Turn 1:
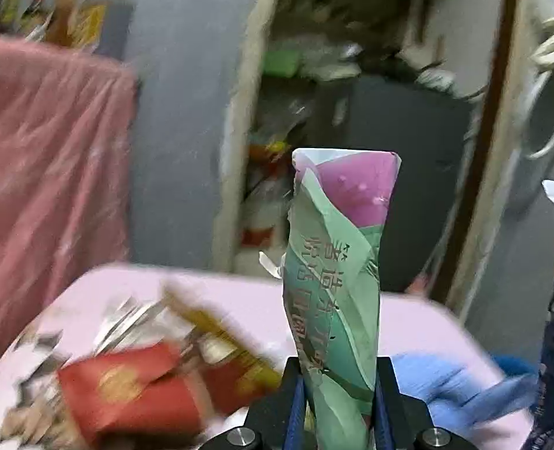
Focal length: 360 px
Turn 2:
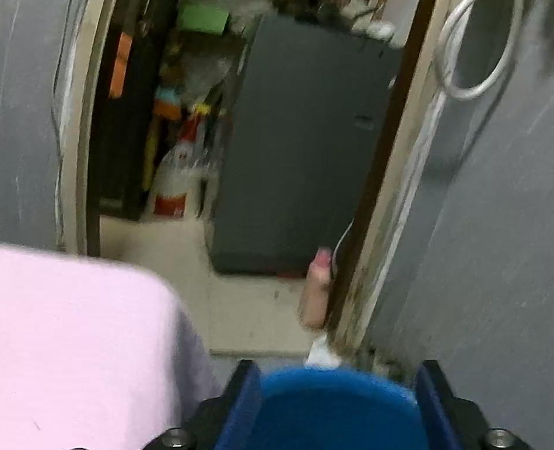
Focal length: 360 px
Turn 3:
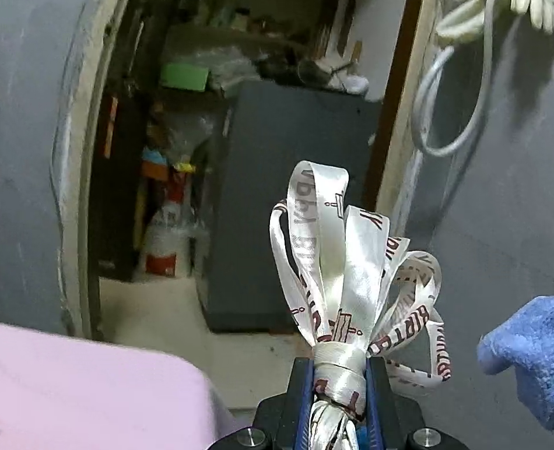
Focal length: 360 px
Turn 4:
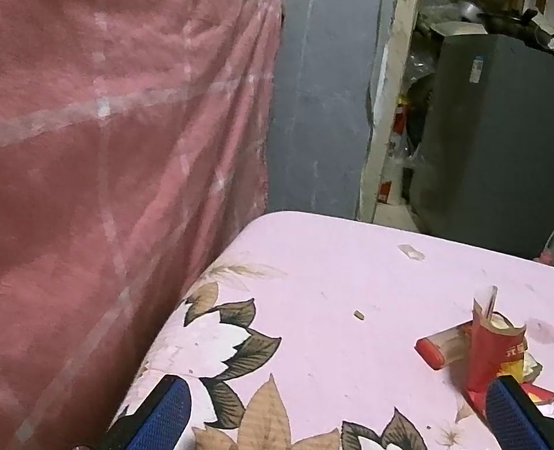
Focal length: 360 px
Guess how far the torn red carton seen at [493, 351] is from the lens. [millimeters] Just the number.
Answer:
141
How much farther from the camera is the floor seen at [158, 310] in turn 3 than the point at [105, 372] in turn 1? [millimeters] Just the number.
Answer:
1135
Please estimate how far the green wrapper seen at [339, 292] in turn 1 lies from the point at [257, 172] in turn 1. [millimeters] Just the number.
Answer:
1674
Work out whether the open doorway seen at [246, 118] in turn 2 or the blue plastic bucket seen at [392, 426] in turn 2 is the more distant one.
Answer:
open doorway
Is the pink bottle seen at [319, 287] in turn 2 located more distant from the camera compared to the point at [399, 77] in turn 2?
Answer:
Yes.
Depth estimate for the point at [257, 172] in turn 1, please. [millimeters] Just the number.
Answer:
1748
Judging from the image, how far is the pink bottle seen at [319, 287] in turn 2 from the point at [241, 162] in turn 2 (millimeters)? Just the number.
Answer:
432
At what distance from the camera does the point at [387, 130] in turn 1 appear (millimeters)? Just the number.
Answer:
1170
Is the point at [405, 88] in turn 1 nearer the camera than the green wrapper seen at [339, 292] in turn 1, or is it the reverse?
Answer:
green wrapper seen at [339, 292] in turn 1
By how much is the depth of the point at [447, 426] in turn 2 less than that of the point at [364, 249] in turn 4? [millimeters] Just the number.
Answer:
225
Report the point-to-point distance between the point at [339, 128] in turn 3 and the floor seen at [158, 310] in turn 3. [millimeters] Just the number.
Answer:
933
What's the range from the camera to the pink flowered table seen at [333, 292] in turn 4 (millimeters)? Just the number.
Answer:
239
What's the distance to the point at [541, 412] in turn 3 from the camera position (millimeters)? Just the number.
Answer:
118
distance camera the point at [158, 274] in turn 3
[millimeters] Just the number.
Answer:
1600
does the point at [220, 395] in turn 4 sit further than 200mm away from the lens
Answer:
No.
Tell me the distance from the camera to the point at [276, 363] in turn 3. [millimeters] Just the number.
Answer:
1085
